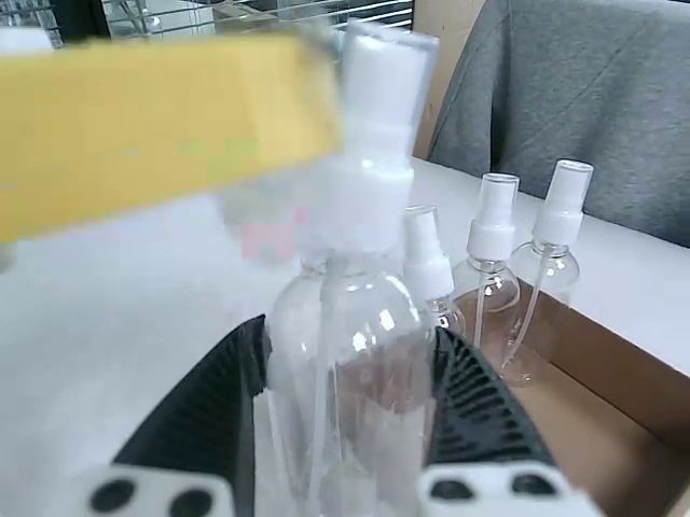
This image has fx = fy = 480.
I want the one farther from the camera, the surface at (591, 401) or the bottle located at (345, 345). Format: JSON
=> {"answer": "surface at (591, 401)"}
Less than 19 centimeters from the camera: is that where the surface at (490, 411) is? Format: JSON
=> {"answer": true}
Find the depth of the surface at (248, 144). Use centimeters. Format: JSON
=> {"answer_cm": 8.7}
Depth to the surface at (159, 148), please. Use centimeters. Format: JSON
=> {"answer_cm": 7.9}
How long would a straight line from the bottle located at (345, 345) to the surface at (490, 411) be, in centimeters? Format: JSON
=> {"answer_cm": 3.6}
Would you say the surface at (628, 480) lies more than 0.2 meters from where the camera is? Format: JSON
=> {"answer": true}
